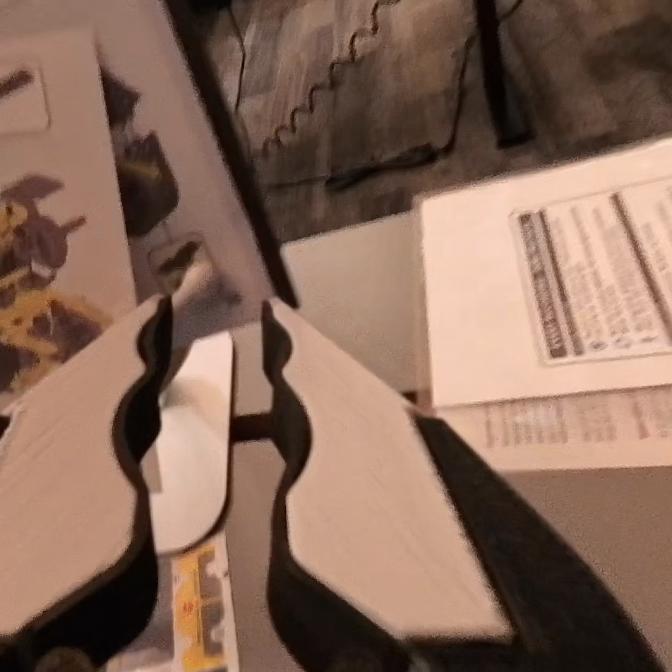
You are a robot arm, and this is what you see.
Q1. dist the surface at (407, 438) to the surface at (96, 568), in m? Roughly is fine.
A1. 0.05m

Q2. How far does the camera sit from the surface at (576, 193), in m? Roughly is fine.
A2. 0.39m

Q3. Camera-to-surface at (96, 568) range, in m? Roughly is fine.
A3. 0.06m

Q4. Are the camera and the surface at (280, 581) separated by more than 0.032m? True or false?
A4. True

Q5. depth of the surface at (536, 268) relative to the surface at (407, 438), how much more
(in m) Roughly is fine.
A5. 0.26m

